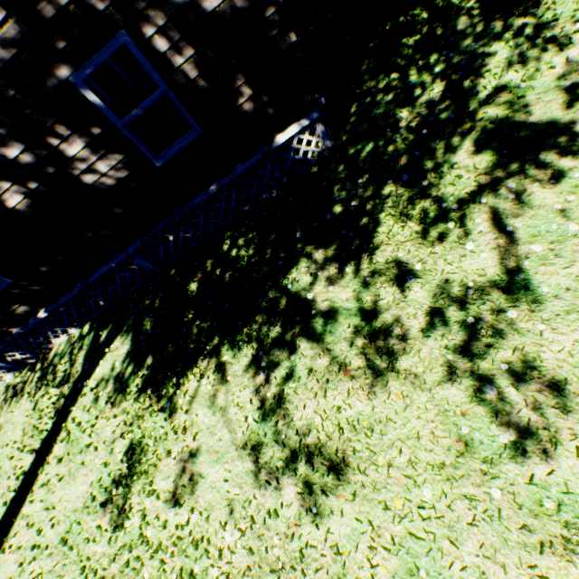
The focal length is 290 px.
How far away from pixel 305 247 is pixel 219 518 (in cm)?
444

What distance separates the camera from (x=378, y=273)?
181 inches

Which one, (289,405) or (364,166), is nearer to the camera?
(289,405)

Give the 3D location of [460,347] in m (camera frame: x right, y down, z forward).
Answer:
(2.15, 0.73, 3.64)

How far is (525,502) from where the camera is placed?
283cm

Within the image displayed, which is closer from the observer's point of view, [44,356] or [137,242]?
[137,242]

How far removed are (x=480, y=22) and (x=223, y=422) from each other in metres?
9.42

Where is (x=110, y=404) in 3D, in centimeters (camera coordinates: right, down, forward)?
(-367, 237, 595)

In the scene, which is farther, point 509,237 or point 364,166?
point 364,166

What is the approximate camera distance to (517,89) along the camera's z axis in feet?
16.3

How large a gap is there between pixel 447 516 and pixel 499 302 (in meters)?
2.50

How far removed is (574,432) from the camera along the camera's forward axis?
289cm

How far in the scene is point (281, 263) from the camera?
559 centimetres

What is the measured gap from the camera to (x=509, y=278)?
12.3 ft

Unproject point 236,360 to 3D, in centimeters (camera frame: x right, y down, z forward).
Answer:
(-93, 124, 506)

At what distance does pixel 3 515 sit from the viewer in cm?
592

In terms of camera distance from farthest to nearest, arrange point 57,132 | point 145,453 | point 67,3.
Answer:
point 145,453
point 57,132
point 67,3

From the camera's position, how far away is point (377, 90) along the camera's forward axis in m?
6.62

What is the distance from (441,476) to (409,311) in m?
1.98

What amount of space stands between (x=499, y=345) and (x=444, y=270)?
119 centimetres

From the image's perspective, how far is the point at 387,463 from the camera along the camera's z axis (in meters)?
3.45

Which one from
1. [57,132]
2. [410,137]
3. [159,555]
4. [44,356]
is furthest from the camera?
[44,356]

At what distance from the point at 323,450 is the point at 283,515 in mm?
906
